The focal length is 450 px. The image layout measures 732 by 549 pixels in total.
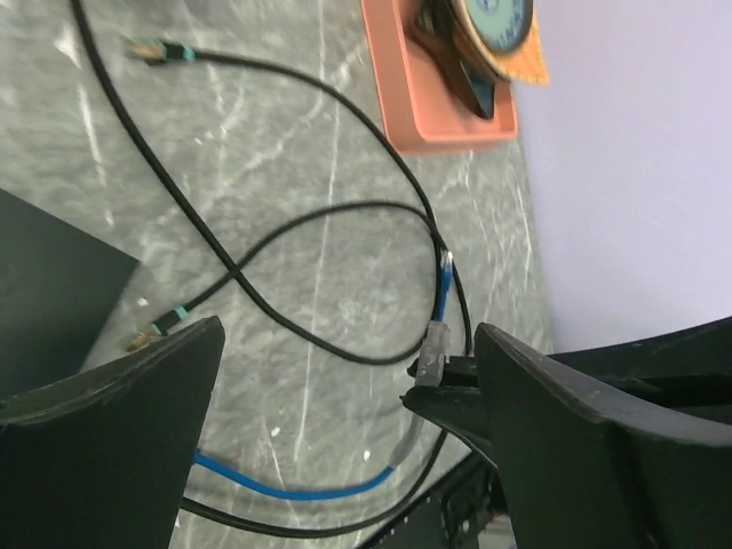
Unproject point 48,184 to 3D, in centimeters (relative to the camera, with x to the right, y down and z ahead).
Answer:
(-18.2, -5.3, 25.5)

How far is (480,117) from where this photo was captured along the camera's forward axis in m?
0.50

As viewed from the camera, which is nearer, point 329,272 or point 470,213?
point 329,272

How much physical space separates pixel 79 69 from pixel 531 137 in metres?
0.64

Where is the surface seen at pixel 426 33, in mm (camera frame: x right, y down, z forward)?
(61, -242, 442)

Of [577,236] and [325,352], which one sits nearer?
[325,352]

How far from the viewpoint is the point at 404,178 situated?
0.48 metres

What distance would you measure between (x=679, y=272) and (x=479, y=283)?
297 mm

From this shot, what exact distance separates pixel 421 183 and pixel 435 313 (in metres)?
0.14

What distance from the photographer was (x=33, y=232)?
22.8 centimetres

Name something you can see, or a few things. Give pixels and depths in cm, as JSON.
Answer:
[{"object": "plug", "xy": [435, 349], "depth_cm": 16.2}]

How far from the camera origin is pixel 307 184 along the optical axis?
385 mm

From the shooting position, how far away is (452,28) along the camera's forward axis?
0.44 metres

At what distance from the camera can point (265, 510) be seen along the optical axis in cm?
33.8

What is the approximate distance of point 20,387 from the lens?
221 millimetres

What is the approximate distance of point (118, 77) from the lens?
284 mm

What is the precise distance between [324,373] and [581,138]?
1.785ft

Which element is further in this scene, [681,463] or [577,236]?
[577,236]
